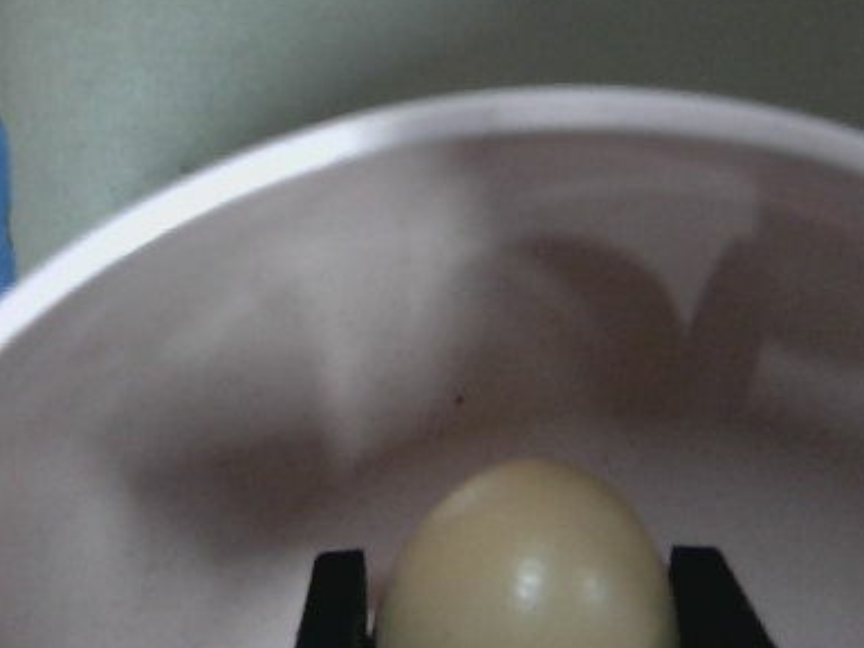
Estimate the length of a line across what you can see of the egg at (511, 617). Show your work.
Physical span ~ 3.9 cm
Edge pixels: (375, 617), (674, 617)
Span in pixels = 674 - 375 = 299 px
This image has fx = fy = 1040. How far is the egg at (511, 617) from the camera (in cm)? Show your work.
Depth = focal length * physical span / span in pixels = 1040 * 3.9 / 299 = 13.6 cm
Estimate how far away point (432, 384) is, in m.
0.154
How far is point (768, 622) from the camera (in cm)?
15.8
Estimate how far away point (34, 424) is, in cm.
10.9
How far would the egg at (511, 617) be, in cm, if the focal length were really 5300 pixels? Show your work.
Depth = focal length * physical span / span in pixels = 5300 * 3.9 / 299 = 69.1 cm
